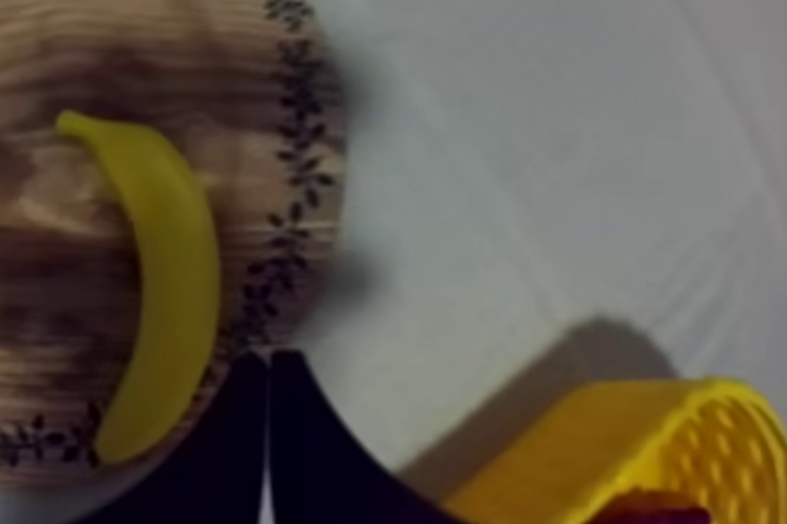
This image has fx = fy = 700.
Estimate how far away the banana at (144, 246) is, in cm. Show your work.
Real span ≈ 12.4 cm
Opposite edges: (130, 123), (166, 433)
Apparent span = √((166 − 130)² + (433 − 123)²) = 312 px
Distance from the camera = focal length × real span ÷ apparent span = 700 × 12.4 ÷ 312 = 27.8 cm
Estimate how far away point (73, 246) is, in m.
0.29
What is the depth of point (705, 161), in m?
0.37
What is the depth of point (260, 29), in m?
0.30
